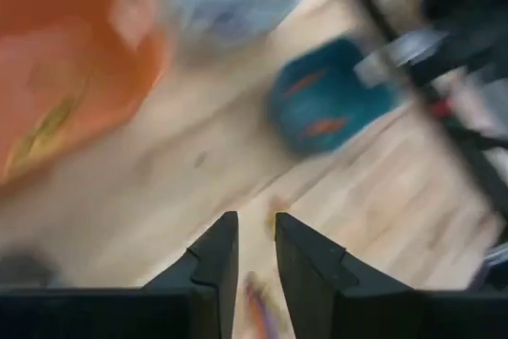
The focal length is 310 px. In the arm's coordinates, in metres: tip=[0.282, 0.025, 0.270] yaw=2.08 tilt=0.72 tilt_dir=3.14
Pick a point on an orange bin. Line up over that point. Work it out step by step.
Orange bin: at (44, 66)
Where the gripper would land: (146, 246)
Gap right in the picture ~ -0.135 m
Gap up in the picture ~ 0.211 m
Picture right, in the arm's axes = (cos(yaw), sin(yaw)) = (cos(2.08), sin(2.08)) = (-0.487, 0.873)
Picture up, in the arm's axes = (-sin(yaw), cos(yaw)) = (-0.873, -0.487)
Move = gap right * picture right + gap up * picture up = -0.135 * (-0.487, 0.873) + 0.211 * (-0.873, -0.487) = (-0.118, -0.221) m
New position = tip + move = (0.282, 0.025) + (-0.118, -0.221) = (0.164, -0.196) m
Length of the move = sqrt((-0.118)**2 + (-0.221)**2) = 0.251 m
Lined up already (within 0.02 m)? 0.251 >= 0.02, so no
